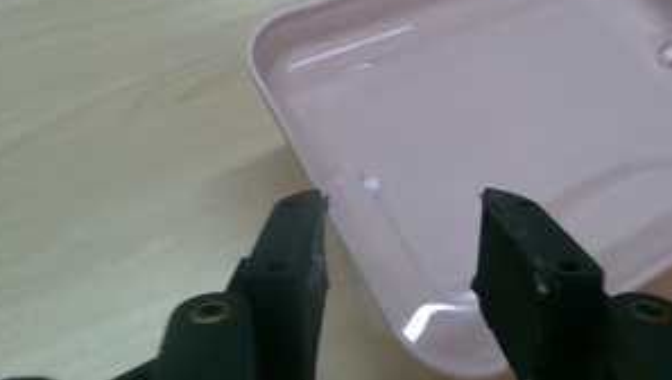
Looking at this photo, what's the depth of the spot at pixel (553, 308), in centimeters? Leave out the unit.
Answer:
7.1
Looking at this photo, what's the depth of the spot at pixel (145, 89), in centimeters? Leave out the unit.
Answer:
29.4
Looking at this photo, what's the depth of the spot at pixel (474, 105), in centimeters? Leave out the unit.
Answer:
24.9
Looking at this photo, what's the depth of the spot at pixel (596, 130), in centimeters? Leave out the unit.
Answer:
24.8
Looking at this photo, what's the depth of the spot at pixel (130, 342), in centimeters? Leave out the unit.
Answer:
24.7
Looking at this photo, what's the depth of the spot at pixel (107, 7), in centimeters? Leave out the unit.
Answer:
30.9
